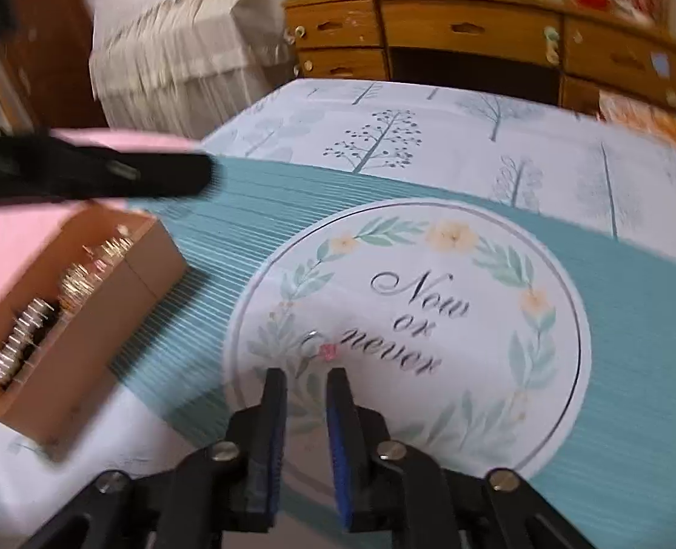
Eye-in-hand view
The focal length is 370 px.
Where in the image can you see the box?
(85, 326)
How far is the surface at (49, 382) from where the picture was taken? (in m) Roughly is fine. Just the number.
0.17
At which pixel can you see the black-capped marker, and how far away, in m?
No black-capped marker in view.
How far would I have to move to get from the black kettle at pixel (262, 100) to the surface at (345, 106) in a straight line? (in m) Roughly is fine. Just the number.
Black kettle not visible.
